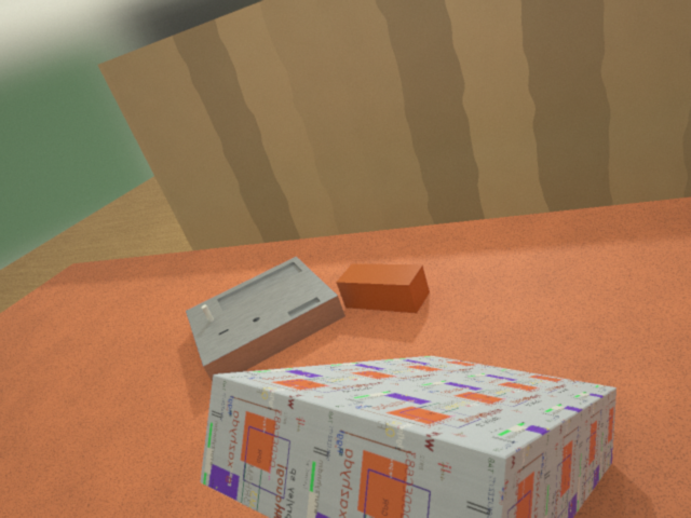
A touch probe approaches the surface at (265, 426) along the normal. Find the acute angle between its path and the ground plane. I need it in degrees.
approx. 39 deg
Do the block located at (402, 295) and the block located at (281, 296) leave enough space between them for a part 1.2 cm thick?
no
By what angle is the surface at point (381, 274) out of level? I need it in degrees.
approx. 0 deg
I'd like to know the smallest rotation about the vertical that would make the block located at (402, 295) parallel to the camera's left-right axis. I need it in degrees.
approx. 30 deg
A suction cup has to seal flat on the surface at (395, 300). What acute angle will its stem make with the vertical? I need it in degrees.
approx. 90 deg
